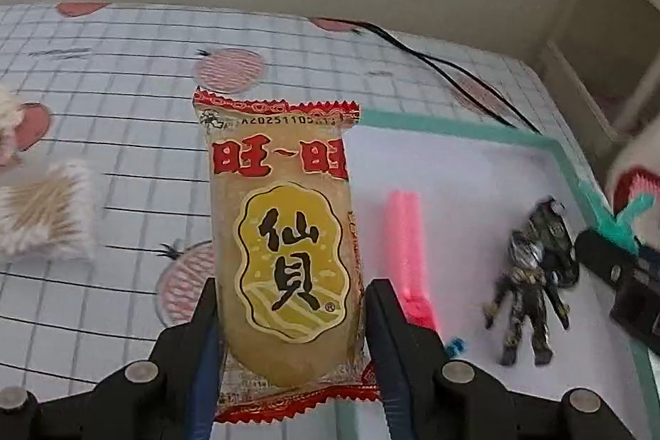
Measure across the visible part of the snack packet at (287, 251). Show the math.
Real span: about 3.6 cm
Edges: (215, 256), (357, 247)
Span in pixels = sqrt((357 - 215)^2 + (256 - 247)^2) = 142 px
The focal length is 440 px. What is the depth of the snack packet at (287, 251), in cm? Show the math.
Distance from the camera = focal length * real span / span in pixels = 440 * 3.6 / 142 = 11.2 cm
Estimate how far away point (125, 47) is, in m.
0.387
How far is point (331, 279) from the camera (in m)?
0.106
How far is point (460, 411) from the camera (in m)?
0.069
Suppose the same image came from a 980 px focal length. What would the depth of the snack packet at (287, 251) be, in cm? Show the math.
Distance from the camera = focal length * real span / span in pixels = 980 * 3.6 / 142 = 24.8 cm
